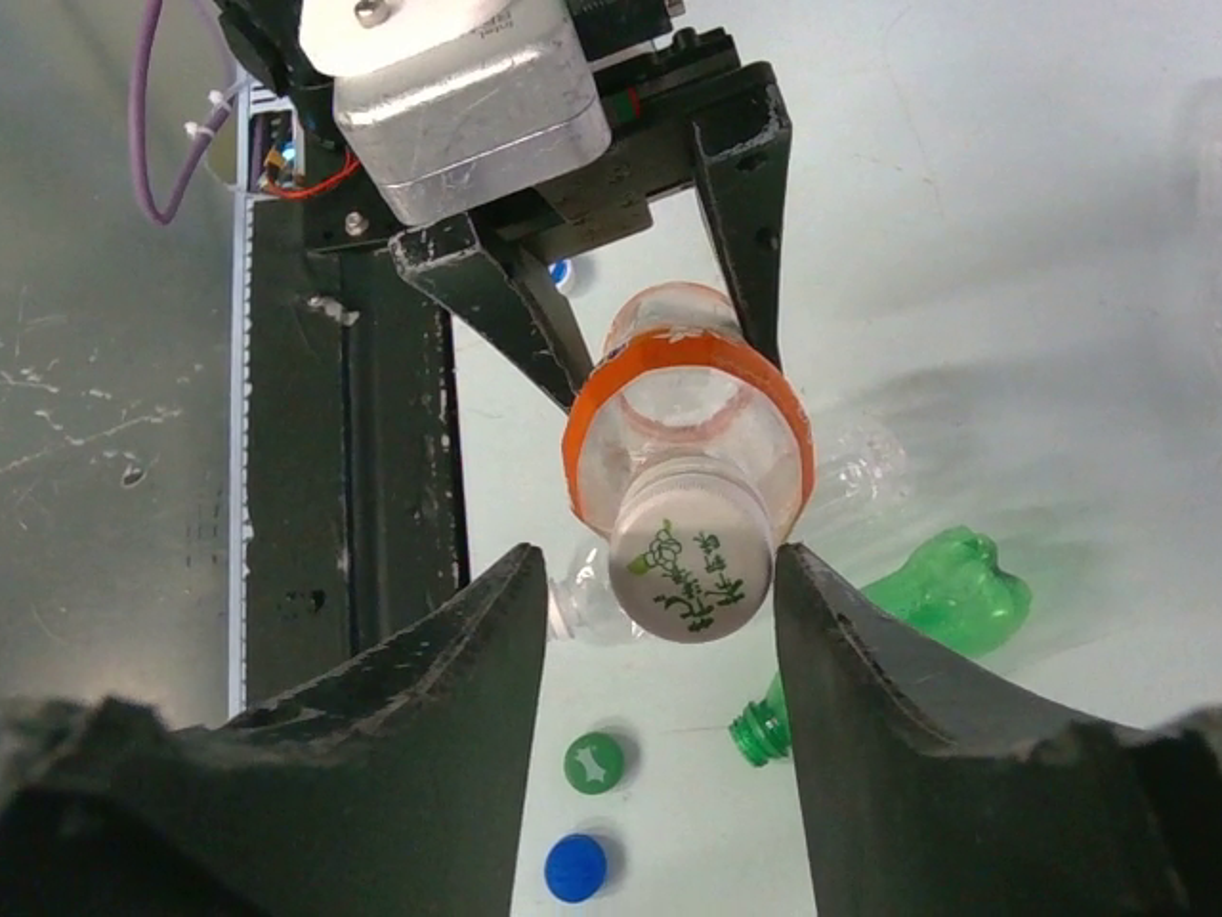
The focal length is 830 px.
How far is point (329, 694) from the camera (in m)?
0.08
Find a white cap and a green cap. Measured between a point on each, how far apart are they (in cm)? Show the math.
White cap: at (692, 539), depth ~ 14.4 cm
Green cap: at (596, 759), depth ~ 41.6 cm
Gap in the image plane ~ 14.3 cm
Depth gap = 41.6 - 14.4 = 27.2 cm
Straight-line distance = sqrt(gap in the image plane**2 + depth gap**2) = sqrt(14.3**2 + 27.2**2) = 30.7 cm
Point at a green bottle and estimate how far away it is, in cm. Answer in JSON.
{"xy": [949, 593], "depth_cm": 39.0}
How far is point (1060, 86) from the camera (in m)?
0.53
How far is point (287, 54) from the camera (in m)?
0.42
